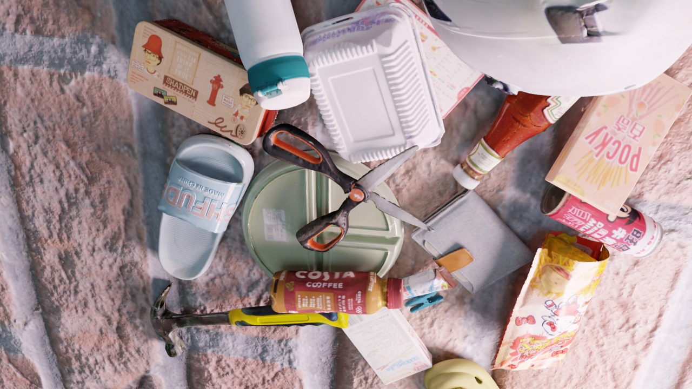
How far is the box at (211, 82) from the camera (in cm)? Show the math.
Edge pixels: (132, 40), (278, 112)
Actual size ≈ 19.2 cm
Size in the image = √((278 - 132)² + (112 - 40)²) = 163 px
Focal length ≈ 500 px
Distance = focal length · actual size / size in the image = 500 · 19.2 / 163 = 58.9 cm
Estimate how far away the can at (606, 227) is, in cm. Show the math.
Edge pixels: (544, 191), (658, 245)
Actual size ≈ 15.3 cm
Size in the image = √((658 - 544)² + (245 - 191)²) = 126 px
Distance = focal length · actual size / size in the image = 500 · 15.3 / 126 = 60.7 cm
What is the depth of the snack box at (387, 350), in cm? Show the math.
Edge pixels: (363, 314), (408, 376)
Actual size ≈ 11.5 cm
Size in the image = √((408 - 363)² + (376 - 314)²) = 77 px
Distance = focal length · actual size / size in the image = 500 · 11.5 / 77 = 74.7 cm
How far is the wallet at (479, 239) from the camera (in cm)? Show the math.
Edge pixels: (438, 207), (503, 277)
Actual size ≈ 12.6 cm
Size in the image = √((503 - 438)² + (277 - 207)²) = 96 px
Distance = focal length · actual size / size in the image = 500 · 12.6 / 96 = 65.6 cm
